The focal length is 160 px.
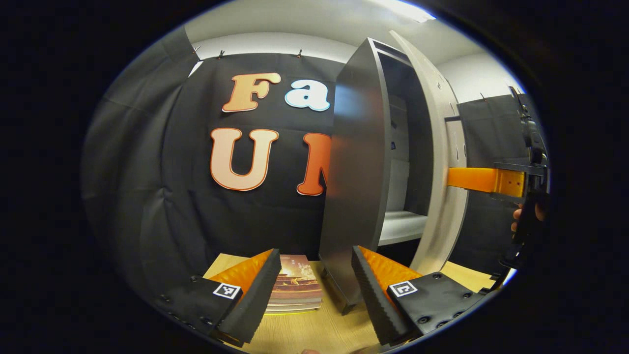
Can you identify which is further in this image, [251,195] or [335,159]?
[251,195]

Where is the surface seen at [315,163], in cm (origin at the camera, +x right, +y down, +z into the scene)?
(1.1, -7.6, 66.6)

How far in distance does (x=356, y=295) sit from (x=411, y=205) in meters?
0.48

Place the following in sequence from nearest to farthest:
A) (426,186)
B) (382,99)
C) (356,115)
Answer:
(382,99) < (356,115) < (426,186)

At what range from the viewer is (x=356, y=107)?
0.37 meters

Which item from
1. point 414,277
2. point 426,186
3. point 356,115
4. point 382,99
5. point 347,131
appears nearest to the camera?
point 414,277

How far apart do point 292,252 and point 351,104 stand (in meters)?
0.72

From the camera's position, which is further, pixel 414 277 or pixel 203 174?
pixel 203 174

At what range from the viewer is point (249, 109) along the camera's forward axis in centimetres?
63.4

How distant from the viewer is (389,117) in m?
0.25

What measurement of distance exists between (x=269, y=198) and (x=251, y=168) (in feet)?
0.53

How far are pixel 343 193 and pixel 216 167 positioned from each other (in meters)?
0.56

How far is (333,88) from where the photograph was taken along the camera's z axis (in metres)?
0.71

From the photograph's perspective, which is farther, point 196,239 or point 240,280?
point 196,239

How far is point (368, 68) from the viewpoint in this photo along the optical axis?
0.29m

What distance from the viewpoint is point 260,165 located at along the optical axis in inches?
24.96

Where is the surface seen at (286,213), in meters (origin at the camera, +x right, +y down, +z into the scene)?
(-0.113, 0.168, 0.652)

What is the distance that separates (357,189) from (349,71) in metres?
0.47

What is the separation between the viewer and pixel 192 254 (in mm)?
560

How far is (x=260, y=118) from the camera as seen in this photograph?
642 mm

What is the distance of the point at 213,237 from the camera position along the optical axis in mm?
614

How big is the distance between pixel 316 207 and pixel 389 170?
46.2cm

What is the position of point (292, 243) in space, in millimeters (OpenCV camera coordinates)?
(-94, 334, 657)
